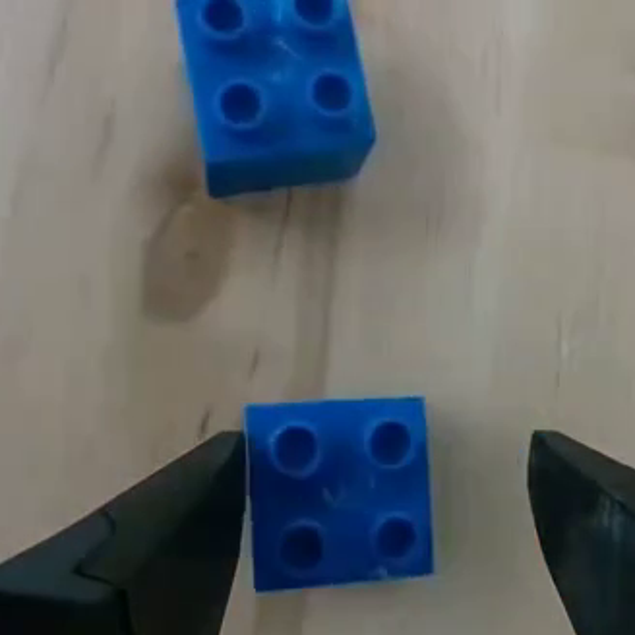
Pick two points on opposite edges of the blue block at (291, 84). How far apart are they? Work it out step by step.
Physical size ≈ 3.1 cm
Opposite edges: (193, 100), (363, 73)
Size in the image = √((363 - 193)² + (100 - 73)²) = 172 px
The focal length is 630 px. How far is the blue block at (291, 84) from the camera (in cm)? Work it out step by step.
Depth = focal length × physical size / size in the image = 630 × 3.1 / 172 = 11.4 cm
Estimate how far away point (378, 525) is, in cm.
10.6
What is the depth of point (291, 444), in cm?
10.6
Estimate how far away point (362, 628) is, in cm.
12.8
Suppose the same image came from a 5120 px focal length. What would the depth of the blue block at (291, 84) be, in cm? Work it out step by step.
Depth = focal length × physical size / size in the image = 5120 × 3.1 / 172 = 92.3 cm
